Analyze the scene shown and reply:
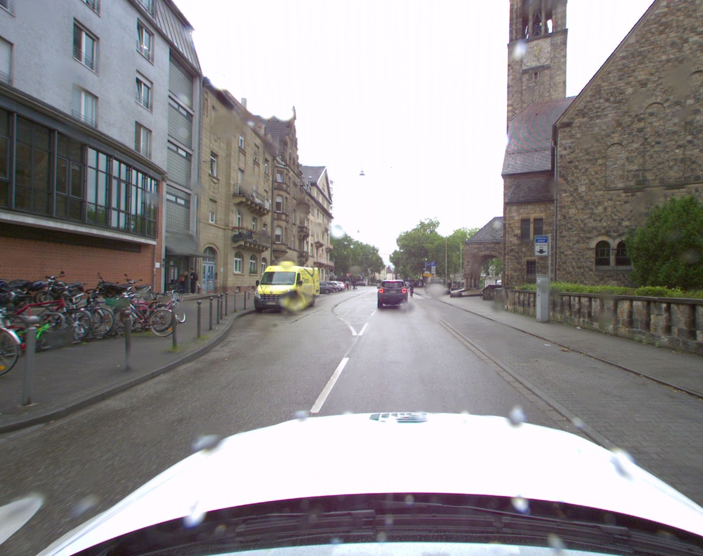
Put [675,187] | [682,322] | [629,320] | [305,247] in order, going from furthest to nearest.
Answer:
[305,247], [675,187], [629,320], [682,322]

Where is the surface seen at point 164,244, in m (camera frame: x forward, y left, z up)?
(23.00, 11.24, 2.00)

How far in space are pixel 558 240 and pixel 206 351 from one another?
1905 centimetres

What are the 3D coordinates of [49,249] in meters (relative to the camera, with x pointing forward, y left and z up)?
(15.86, 12.10, 1.12)

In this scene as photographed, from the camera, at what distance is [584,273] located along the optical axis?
18.3 meters

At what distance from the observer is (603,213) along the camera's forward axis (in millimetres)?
17929

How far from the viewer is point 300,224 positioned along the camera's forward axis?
5444 centimetres

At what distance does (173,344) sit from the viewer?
8590 mm

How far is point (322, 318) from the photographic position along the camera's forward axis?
1468 centimetres

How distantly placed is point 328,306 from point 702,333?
18.5 meters

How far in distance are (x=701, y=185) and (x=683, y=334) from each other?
15.4 meters

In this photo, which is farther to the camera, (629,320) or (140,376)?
(629,320)

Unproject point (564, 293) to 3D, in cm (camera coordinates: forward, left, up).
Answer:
(1131, -742, -54)

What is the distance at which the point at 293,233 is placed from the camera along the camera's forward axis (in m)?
50.5

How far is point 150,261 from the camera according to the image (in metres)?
21.8

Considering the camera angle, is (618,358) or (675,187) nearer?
(618,358)

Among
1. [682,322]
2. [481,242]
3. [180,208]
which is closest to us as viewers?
[682,322]

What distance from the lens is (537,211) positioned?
21.8m

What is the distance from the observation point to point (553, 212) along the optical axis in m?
21.3

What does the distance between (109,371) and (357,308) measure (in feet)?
48.7

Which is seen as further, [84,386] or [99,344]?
[99,344]

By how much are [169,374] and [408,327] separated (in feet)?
23.4

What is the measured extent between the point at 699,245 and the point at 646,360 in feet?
42.5
